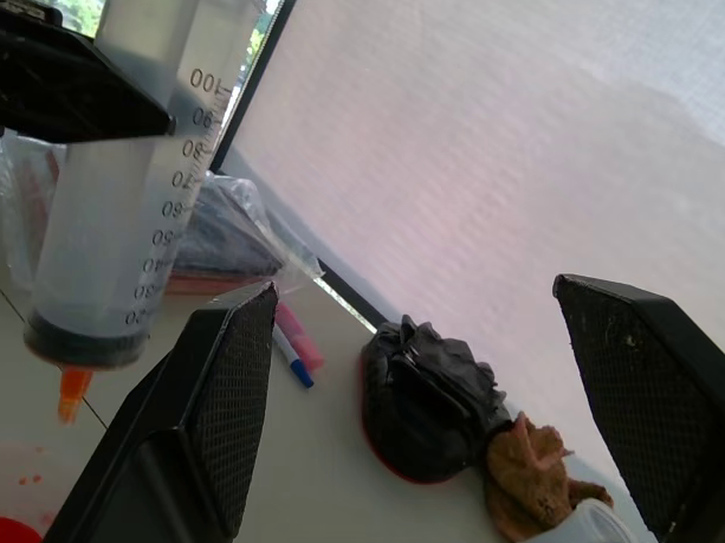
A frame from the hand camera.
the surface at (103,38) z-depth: 14.9 cm
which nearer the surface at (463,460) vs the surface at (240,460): The surface at (240,460)
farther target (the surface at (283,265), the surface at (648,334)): The surface at (283,265)
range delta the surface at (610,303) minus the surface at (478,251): -65.3 cm
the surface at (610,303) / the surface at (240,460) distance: 6.9 cm
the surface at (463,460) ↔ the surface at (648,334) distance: 41.8 cm
